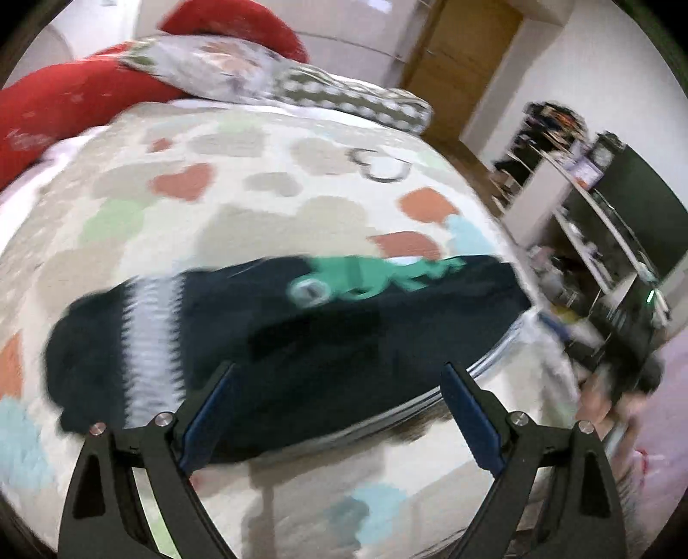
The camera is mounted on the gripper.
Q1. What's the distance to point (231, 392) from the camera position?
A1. 9.2 cm or so.

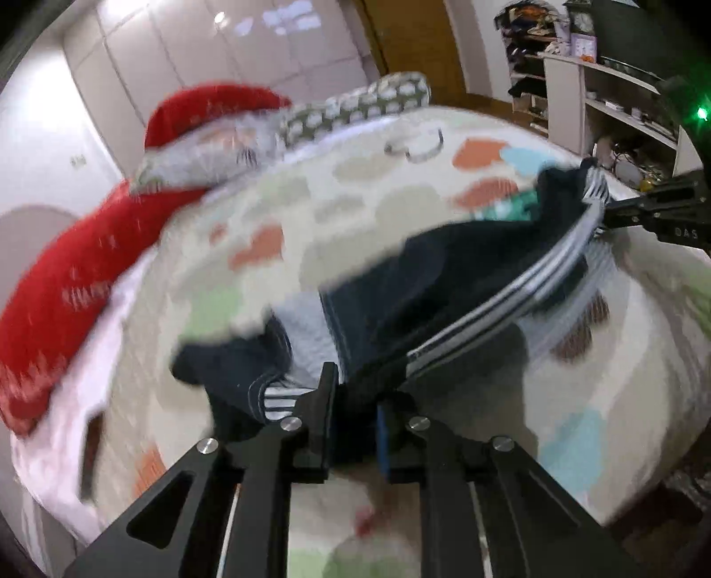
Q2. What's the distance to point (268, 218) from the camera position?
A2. 39.5 cm or so.

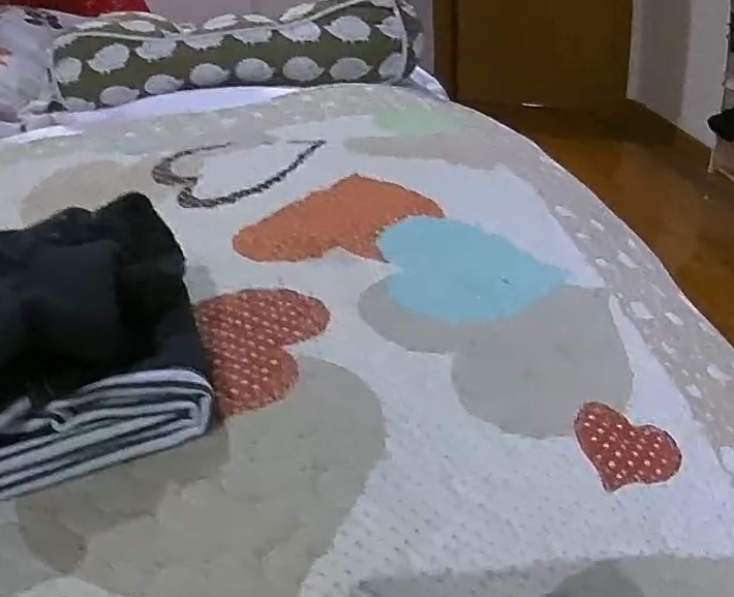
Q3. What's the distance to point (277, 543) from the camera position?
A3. 17.6 cm or so.

